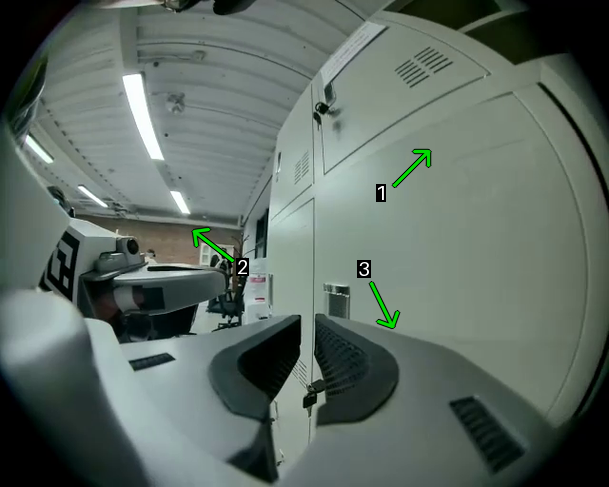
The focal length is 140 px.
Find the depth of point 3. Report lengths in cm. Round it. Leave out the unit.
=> 11
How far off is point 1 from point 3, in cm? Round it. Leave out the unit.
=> 16
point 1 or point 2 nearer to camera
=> point 1
